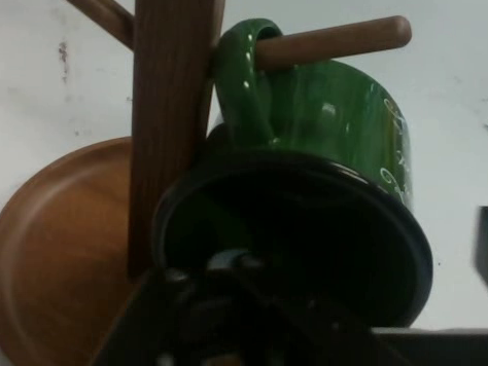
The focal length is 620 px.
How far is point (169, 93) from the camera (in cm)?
19.7
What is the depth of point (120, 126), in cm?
36.6
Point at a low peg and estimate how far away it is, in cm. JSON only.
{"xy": [329, 42], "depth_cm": 18.3}
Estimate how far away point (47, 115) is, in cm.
36.2
